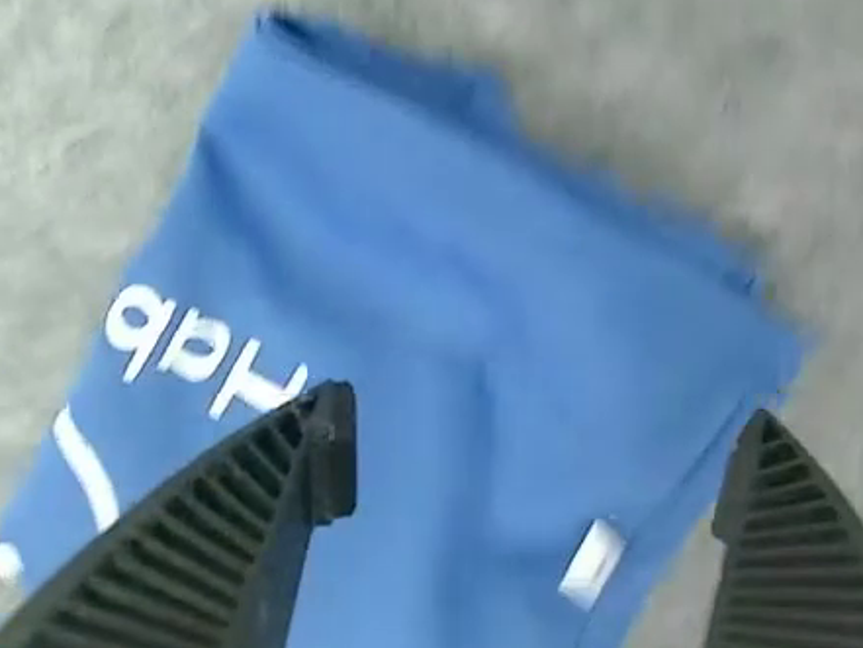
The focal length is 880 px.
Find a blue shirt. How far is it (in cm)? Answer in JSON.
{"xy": [560, 355], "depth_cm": 22.3}
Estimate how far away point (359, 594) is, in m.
0.236
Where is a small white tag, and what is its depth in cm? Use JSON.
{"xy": [590, 570], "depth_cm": 23.0}
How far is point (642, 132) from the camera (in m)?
0.213
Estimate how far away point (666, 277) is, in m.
0.218
